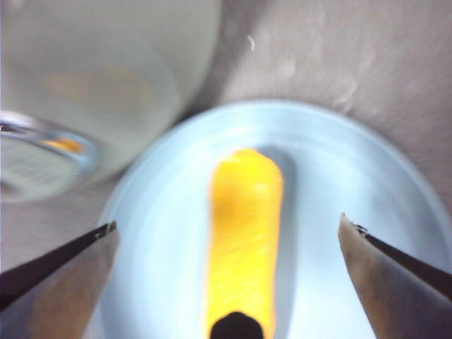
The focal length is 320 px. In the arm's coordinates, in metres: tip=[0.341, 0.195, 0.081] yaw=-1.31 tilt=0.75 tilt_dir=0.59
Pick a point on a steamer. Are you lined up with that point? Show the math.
Steamer: at (91, 78)
Where the gripper would land if lowered vertically: (249, 239)
Gap right in the picture ≈ -0.058 m
Gap up in the picture ≈ 0.065 m
Picture right, in the arm's axes = (cos(yaw), sin(yaw)) = (cos(-1.31), sin(-1.31)) = (0.258, -0.966)
Picture up, in the arm's axes = (-sin(yaw), cos(yaw)) = (0.966, 0.258)
Move = gap right × picture right + gap up × picture up = -0.058 × (0.258, -0.966) + 0.065 × (0.966, 0.258) = (0.048, 0.073) m
New position = tip + move = (0.341, 0.195) + (0.048, 0.073) = (0.389, 0.268) m
Length of the move = √(0.048² + 0.073²) = 0.087 m
Lined up (within 0.02 m)? 0.087 ≥ 0.02, so no
